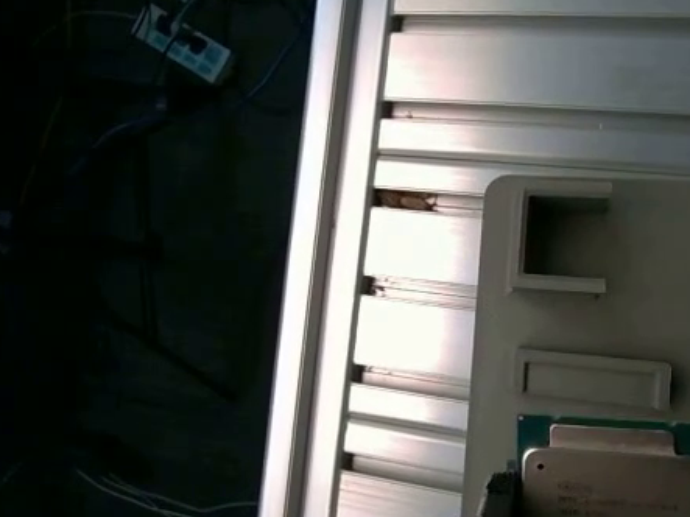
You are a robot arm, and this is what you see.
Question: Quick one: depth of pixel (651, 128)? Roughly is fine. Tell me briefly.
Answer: That's 23 cm.

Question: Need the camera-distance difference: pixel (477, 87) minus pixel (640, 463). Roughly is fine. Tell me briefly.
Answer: My estimate is 11 cm.

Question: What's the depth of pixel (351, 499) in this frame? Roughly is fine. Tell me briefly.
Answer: It's roughly 26 cm from the lens.

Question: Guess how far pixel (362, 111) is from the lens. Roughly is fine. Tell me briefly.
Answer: Close to 26 cm.

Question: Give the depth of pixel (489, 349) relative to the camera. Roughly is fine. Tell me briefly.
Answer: Estimated at 24 cm.

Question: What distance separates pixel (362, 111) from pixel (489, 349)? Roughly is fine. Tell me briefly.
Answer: The distance is about 11 cm.

